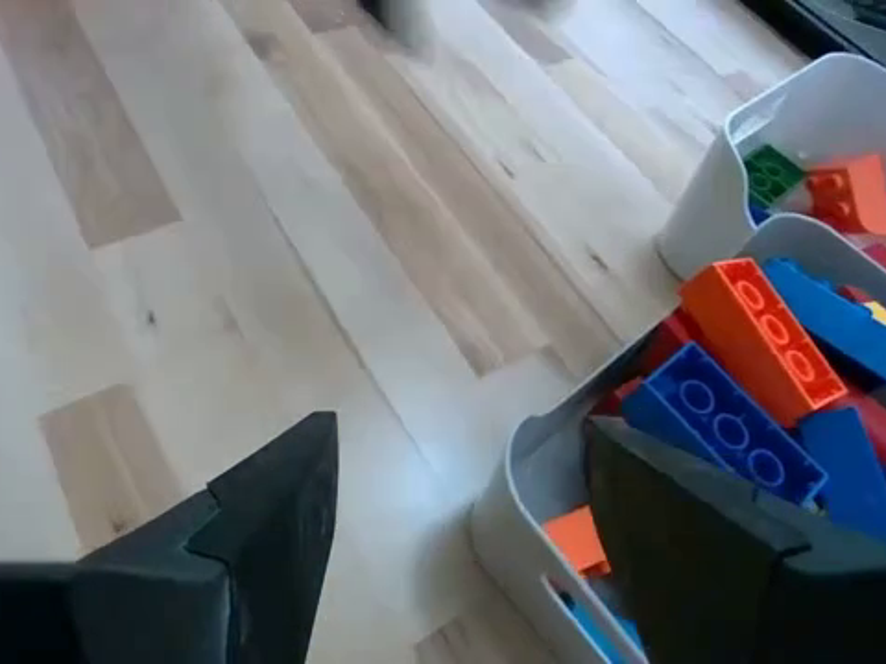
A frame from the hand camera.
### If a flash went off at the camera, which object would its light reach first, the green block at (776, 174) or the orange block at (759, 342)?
the orange block

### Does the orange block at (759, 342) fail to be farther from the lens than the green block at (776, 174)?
yes

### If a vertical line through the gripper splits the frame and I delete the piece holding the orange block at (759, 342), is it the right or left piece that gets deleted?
right

